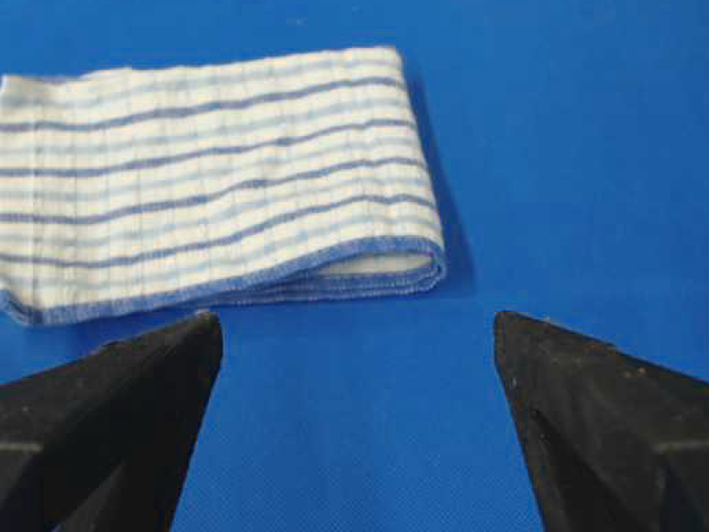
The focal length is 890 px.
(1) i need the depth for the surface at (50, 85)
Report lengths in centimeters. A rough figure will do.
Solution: 41 centimeters
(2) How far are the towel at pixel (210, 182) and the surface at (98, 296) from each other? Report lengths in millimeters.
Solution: 73 millimeters
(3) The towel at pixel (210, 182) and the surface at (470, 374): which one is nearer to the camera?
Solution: the surface at (470, 374)
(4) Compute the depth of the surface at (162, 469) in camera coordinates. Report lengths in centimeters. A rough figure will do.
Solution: 13 centimeters
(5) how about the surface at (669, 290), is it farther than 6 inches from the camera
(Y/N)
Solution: Y
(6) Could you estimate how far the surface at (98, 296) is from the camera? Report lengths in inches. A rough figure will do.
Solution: 13 inches
